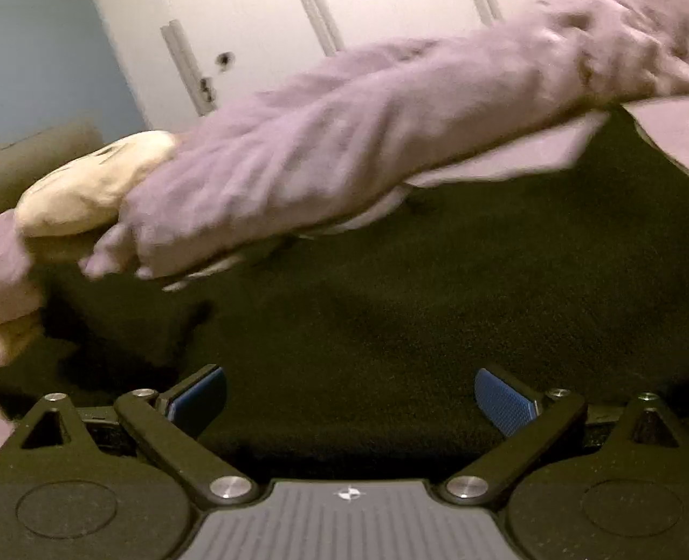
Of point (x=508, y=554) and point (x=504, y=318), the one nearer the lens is point (x=508, y=554).
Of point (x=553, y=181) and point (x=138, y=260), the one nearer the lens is point (x=553, y=181).
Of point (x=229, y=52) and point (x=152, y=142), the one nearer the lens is point (x=152, y=142).
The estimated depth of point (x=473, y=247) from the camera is 24.4 cm.
